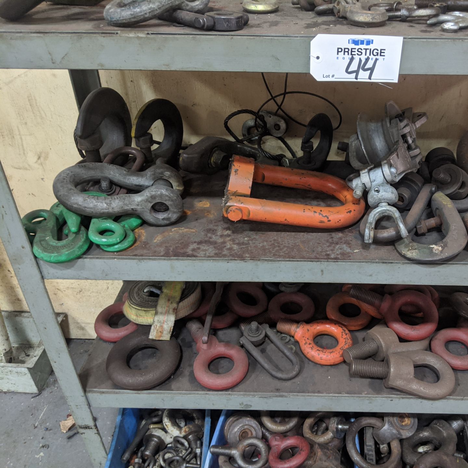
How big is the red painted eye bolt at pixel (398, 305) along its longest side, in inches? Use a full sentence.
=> The physical length of the red painted eye bolt at pixel (398, 305) comes to roughly 7.9 in.
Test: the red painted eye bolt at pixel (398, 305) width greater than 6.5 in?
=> no
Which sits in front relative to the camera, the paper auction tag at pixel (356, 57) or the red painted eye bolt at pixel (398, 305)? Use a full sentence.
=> In this photo, of the paper auction tag at pixel (356, 57) and the red painted eye bolt at pixel (398, 305), the one closer to the camera is the paper auction tag.
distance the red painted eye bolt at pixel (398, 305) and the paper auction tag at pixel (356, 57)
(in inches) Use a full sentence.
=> distance from the red painted eye bolt at pixel (398, 305) to the paper auction tag at pixel (356, 57) is roughly 23.6 in
